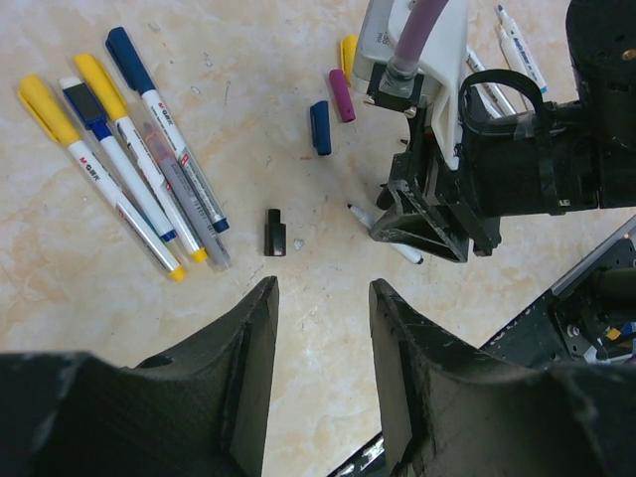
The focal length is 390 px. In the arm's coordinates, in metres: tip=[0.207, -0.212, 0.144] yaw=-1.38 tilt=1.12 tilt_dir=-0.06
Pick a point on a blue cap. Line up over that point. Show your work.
Blue cap: at (120, 47)
Spot straight below the gripper: (239, 298)
Offset right in the picture: about -0.086 m
Offset up in the picture: about 0.151 m
Picture right, in the arm's axes = (cos(yaw), sin(yaw)) = (cos(-1.38), sin(-1.38)) = (0.190, -0.982)
Picture up, in the arm's axes = (-sin(yaw), cos(yaw)) = (0.982, 0.190)
Move = offset right * picture right + offset up * picture up = -0.086 * (0.190, -0.982) + 0.151 * (0.982, 0.190) = (0.132, 0.113) m
Target = tip + move = (0.207, -0.212) + (0.132, 0.113) = (0.339, -0.099) m
Length of the move = sqrt(0.132^2 + 0.113^2) = 0.174 m
Lined up already (within 0.02 m)? 0.174 >= 0.02, so no
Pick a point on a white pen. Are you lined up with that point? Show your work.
White pen: at (34, 94)
Spot straight below the gripper: (239, 298)
Offset right in the picture: about -0.126 m
Offset up in the picture: about 0.109 m
Picture right, in the arm's axes = (cos(yaw), sin(yaw)) = (cos(-1.38), sin(-1.38)) = (0.190, -0.982)
Picture up, in the arm's axes = (-sin(yaw), cos(yaw)) = (0.982, 0.190)
Move = offset right * picture right + offset up * picture up = -0.126 * (0.190, -0.982) + 0.109 * (0.982, 0.190) = (0.083, 0.144) m
Target = tip + move = (0.207, -0.212) + (0.083, 0.144) = (0.290, -0.068) m
Length of the move = sqrt(0.083^2 + 0.144^2) = 0.166 m
Lined up (within 0.02 m)? 0.166 >= 0.02, so no
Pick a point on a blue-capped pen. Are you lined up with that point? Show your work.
Blue-capped pen: at (78, 93)
Spot straight below the gripper: (239, 298)
Offset right in the picture: about -0.105 m
Offset up in the picture: about 0.114 m
Picture right, in the arm's axes = (cos(yaw), sin(yaw)) = (cos(-1.38), sin(-1.38)) = (0.190, -0.982)
Picture up, in the arm's axes = (-sin(yaw), cos(yaw)) = (0.982, 0.190)
Move = offset right * picture right + offset up * picture up = -0.105 * (0.190, -0.982) + 0.114 * (0.982, 0.190) = (0.092, 0.125) m
Target = tip + move = (0.207, -0.212) + (0.092, 0.125) = (0.299, -0.087) m
Length of the move = sqrt(0.092^2 + 0.125^2) = 0.155 m
Lined up (within 0.02 m)? 0.155 >= 0.02, so no
